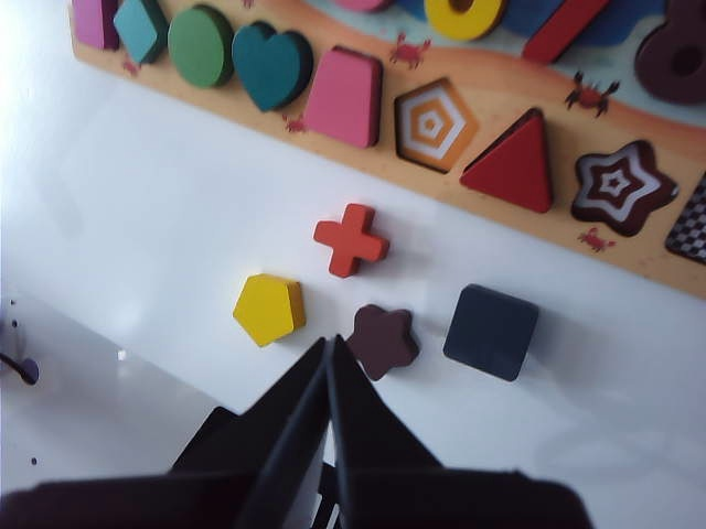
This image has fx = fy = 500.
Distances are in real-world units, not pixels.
* **the spot at pixel (560, 135) / the spot at pixel (542, 126) distance:** 0.8 centimetres.
* **measured depth of the cube @ (491, 330):** 20.7 centimetres.
* **camera-to-spot at pixel (502, 157) distance:** 18.8 centimetres.
